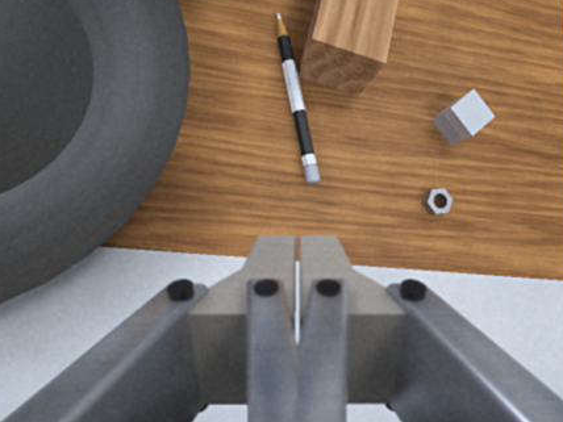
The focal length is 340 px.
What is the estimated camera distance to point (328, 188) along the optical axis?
0.219 metres

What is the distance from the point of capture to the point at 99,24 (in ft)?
0.666

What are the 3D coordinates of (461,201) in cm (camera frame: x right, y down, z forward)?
(12.4, -0.6, 23.1)

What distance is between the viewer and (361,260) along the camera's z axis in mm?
217

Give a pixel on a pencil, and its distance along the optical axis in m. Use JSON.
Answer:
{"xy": [297, 104], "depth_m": 0.213}

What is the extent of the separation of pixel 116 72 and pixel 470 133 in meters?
0.217

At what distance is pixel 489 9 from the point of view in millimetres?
251

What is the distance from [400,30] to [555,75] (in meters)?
0.132

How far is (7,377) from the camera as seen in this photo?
186 millimetres

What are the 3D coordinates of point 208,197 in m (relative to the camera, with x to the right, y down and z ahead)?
(-0.043, -0.008, 0.208)

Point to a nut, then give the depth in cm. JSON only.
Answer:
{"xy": [442, 197], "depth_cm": 22.4}

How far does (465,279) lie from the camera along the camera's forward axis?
8.87 inches

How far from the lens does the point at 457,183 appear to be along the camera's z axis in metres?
0.232

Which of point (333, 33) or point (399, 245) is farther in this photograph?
point (399, 245)

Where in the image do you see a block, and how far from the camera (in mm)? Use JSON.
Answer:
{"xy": [353, 19], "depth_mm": 186}

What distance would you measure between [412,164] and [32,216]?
0.224 meters

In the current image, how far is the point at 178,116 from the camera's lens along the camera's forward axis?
0.190 m

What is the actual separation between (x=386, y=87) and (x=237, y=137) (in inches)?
4.28
